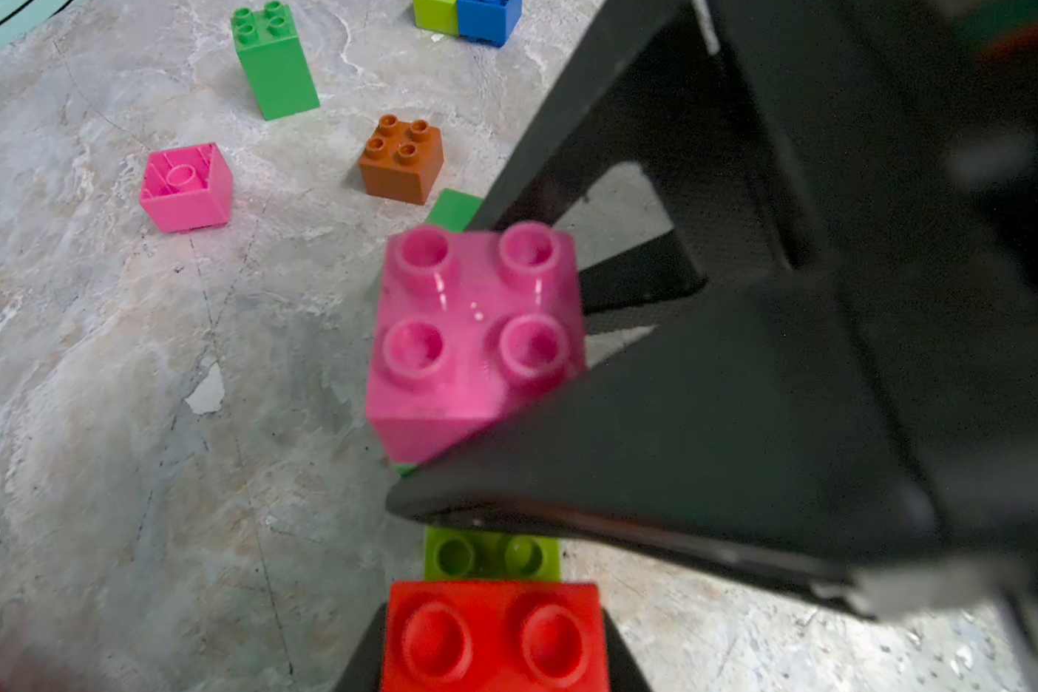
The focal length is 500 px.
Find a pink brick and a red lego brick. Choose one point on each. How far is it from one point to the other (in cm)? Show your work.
Pink brick: pixel (473, 340), depth ≈ 7.2 cm
Red lego brick: pixel (494, 677), depth ≈ 6.9 cm
Gap in the image plane ≈ 4.4 cm
Depth gap = 7.2 - 6.9 = 0.3 cm
Distance = sqrt(gap in the image plane^2 + depth gap^2) = sqrt(4.4^2 + 0.3^2) = 4.4 cm
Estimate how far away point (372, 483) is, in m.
0.18
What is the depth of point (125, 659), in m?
0.16
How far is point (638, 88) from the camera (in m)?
0.07
